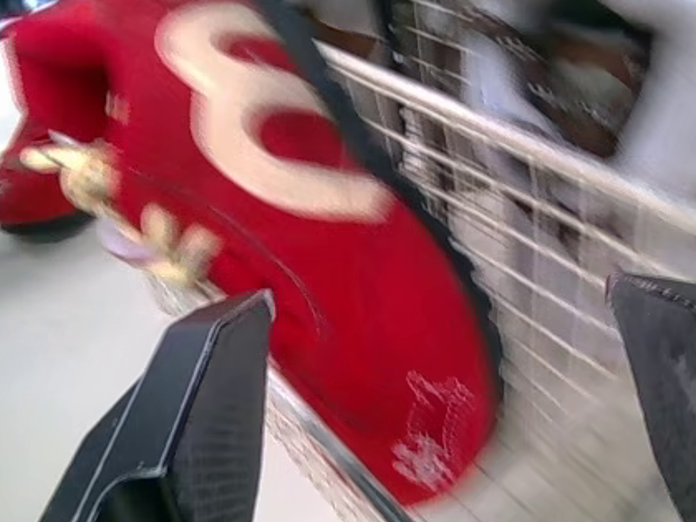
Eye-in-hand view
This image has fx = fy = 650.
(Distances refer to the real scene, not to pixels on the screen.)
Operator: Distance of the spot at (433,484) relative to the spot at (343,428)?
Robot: Approximately 27 mm.
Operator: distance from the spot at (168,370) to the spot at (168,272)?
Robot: Approximately 85 mm.
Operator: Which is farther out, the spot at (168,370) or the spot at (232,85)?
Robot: The spot at (232,85).
